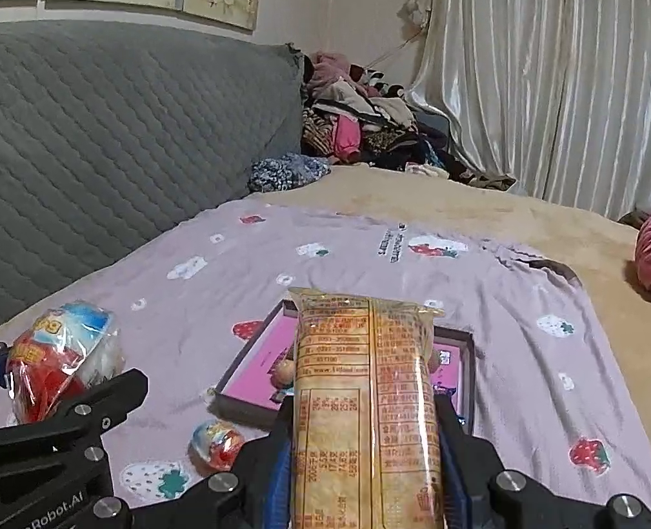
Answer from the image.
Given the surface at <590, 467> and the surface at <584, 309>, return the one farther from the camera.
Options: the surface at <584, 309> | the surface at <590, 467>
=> the surface at <584, 309>
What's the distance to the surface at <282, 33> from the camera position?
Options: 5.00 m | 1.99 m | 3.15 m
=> 1.99 m
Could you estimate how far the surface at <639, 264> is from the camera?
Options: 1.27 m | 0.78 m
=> 0.78 m
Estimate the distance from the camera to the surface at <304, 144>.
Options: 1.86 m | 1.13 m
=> 1.86 m
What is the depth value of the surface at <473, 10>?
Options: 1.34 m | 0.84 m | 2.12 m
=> 2.12 m
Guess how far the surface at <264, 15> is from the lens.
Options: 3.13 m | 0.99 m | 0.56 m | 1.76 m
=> 1.76 m
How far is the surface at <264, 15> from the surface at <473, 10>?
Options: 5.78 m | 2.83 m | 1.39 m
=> 1.39 m
